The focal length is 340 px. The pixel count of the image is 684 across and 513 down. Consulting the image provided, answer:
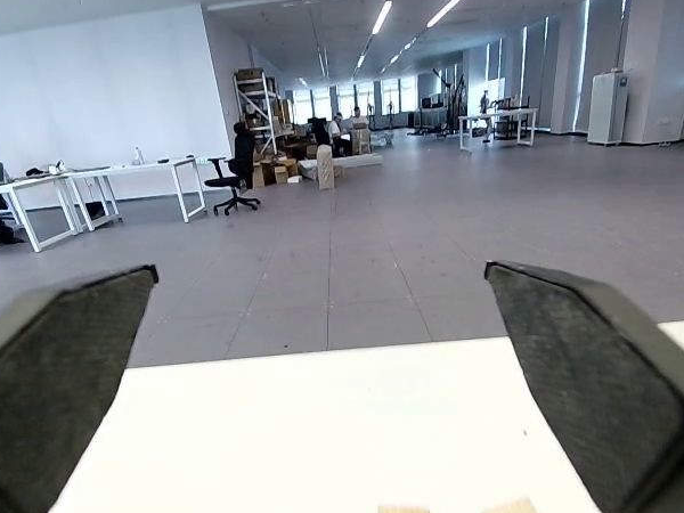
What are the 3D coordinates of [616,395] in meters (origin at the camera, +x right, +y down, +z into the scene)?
(0.044, 0.022, 0.054)

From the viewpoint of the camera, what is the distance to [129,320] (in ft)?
0.276

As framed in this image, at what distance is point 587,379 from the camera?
0.060 metres

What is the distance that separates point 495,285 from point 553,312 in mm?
23

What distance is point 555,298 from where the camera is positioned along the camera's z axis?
6.7cm

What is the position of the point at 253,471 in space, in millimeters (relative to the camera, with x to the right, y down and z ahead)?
(-81, 199, 315)

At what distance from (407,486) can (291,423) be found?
0.135 m

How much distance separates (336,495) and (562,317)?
11.56 inches

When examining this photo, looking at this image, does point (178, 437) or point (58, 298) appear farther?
point (178, 437)

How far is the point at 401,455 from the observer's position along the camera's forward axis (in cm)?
31.4

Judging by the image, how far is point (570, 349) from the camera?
2.49 inches

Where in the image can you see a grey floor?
(439, 239)

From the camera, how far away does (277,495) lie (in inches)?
11.46

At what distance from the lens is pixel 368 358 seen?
453mm

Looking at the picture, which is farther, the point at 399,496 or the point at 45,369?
the point at 399,496

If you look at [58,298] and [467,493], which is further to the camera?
[467,493]

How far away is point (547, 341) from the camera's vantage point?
70mm

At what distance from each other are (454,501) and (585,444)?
0.266m
